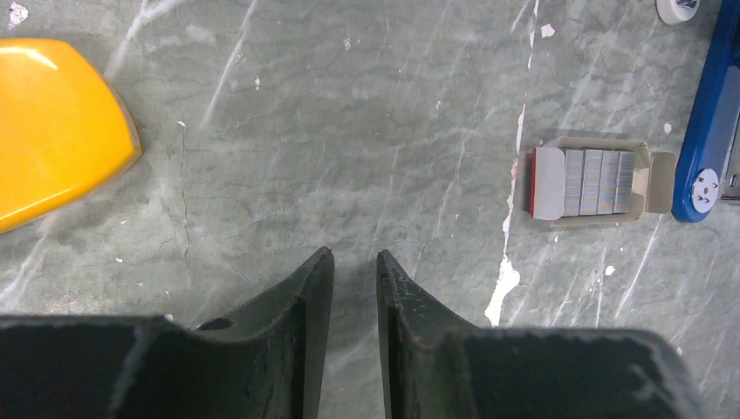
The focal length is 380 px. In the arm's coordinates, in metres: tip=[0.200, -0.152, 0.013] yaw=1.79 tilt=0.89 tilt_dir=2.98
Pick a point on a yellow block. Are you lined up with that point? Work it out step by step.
Yellow block: pixel (70, 143)
Spot straight below the gripper: (346, 252)
Error right in the image ≈ -0.087 m
Error up in the image ≈ 0.039 m
Image right, in the arm's axes = (cos(yaw), sin(yaw)) = (cos(1.79), sin(1.79)) = (-0.217, 0.976)
Image up, in the arm's axes = (-sin(yaw), cos(yaw)) = (-0.976, -0.217)
Move = error right × image right + error up × image up = -0.087 × (-0.217, 0.976) + 0.039 × (-0.976, -0.217) = (-0.019, -0.093) m
Goal = tip + move = (0.200, -0.152) + (-0.019, -0.093) = (0.181, -0.245) m
Length of the move = √((-0.019)² + (-0.093)²) = 0.095 m
Lined up (within 0.02 m)? 0.095 ≥ 0.02, so no
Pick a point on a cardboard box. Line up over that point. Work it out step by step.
Cardboard box: pixel (654, 175)
Spot straight below the gripper: (346, 252)
Error right in the image ≈ 0.179 m
Error up in the image ≈ 0.035 m
Image right, in the arm's axes = (cos(yaw), sin(yaw)) = (cos(1.79), sin(1.79)) = (-0.217, 0.976)
Image up, in the arm's axes = (-sin(yaw), cos(yaw)) = (-0.976, -0.217)
Move = error right × image right + error up × image up = 0.179 × (-0.217, 0.976) + 0.035 × (-0.976, -0.217) = (-0.073, 0.167) m
Goal = tip + move = (0.200, -0.152) + (-0.073, 0.167) = (0.127, 0.015) m
Length of the move = √((-0.073)² + 0.167²) = 0.182 m
Lined up already (within 0.02 m)? 0.182 ≥ 0.02, so no
